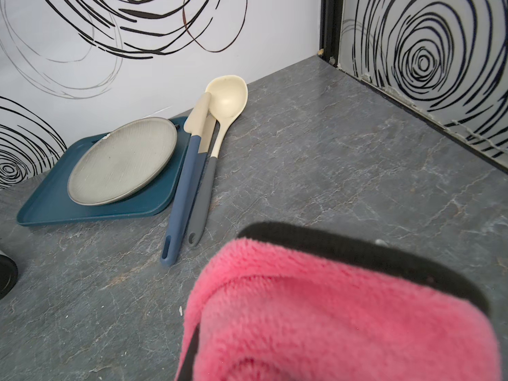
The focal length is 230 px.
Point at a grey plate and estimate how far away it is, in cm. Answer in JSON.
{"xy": [129, 155], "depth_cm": 41.5}
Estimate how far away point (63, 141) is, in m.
0.519
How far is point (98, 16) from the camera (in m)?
0.396
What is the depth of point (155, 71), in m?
0.465
